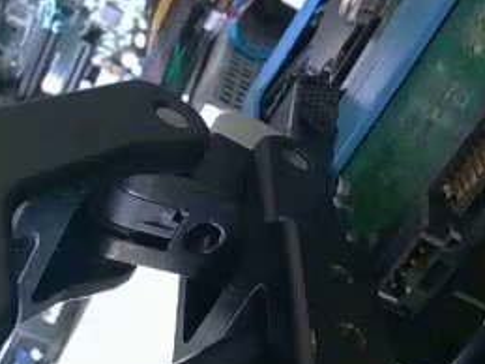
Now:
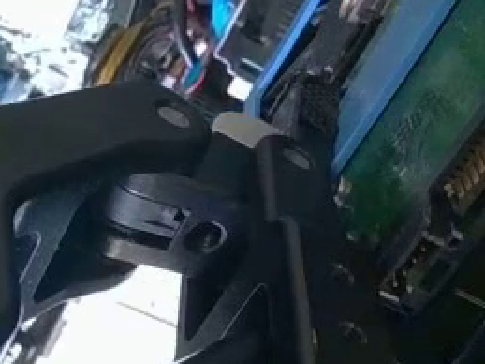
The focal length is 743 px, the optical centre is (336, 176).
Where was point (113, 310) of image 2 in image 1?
hidden
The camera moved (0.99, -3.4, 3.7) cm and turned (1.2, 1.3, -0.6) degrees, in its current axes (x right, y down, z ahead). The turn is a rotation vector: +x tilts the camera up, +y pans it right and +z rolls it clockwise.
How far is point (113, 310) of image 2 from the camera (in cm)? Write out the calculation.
In image 1: hidden, so can't triangulate
Depth ≈ 28.6 cm
